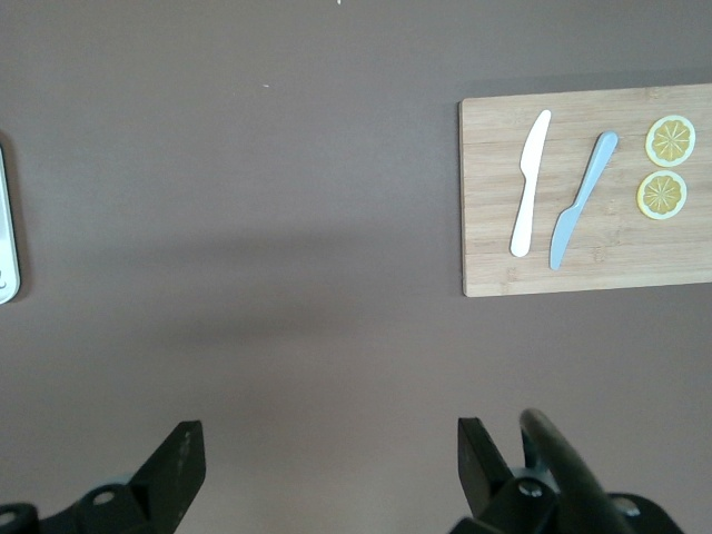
Aligning the TCP with the cutting board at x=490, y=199 requires a shift to the right.
The along-axis distance from the fingertips to the cutting board works out to 36.1 cm.
